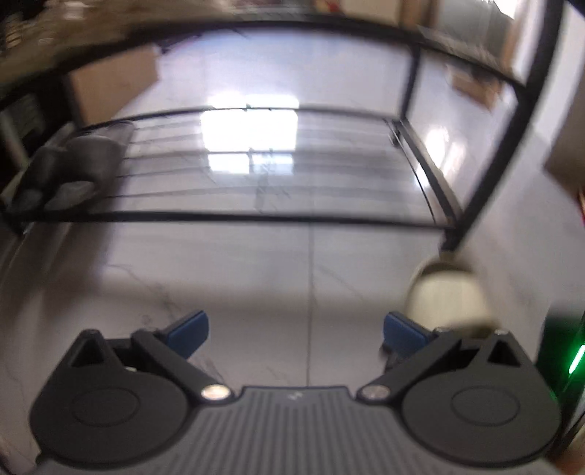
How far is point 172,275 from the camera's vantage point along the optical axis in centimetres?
30.7

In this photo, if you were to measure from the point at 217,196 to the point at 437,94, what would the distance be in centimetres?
102.1

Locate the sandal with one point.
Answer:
[446, 296]

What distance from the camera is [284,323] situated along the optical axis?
0.28 meters

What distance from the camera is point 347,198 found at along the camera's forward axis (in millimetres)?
406

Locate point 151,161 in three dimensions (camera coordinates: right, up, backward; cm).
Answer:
(-27.8, 17.8, -44.9)

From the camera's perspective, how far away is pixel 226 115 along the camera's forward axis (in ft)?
1.85

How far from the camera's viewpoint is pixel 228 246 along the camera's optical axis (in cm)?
33.9

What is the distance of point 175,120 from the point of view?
1.817 feet

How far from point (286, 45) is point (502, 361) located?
1700mm

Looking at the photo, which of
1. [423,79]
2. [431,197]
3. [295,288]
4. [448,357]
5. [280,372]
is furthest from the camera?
[423,79]

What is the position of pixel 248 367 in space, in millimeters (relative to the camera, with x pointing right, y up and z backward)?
(-47, -112, -251)

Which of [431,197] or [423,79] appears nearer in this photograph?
[431,197]

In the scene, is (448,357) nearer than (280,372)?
Yes

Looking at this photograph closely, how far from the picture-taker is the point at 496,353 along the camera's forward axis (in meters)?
0.08

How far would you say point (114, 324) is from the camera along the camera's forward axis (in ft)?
0.85

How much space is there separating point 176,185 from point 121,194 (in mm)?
105

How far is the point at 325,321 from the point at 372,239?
138 millimetres
